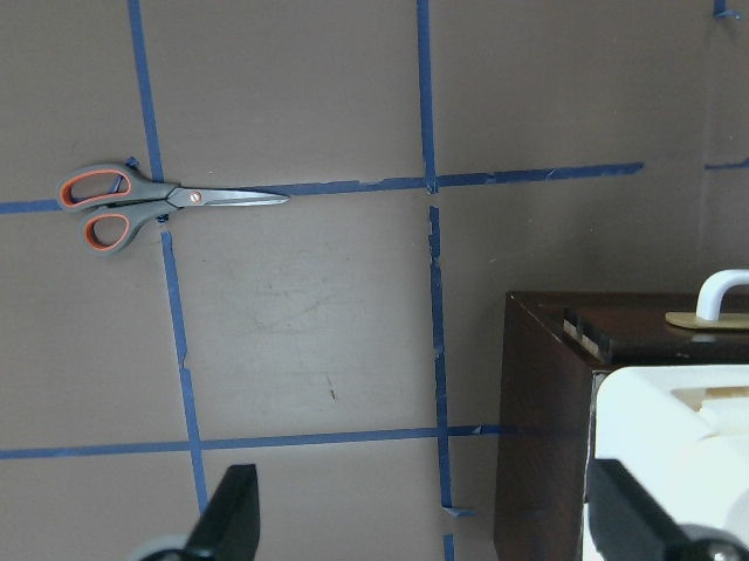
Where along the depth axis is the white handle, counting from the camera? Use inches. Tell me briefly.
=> 14.3 inches from the camera.
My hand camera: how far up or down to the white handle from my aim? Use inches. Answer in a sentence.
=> Shift 1.4 inches up to line up.
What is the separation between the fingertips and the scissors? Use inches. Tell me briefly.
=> My estimate: 16.0 inches.
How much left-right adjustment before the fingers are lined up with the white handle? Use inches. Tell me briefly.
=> 8.7 inches right, roughly.
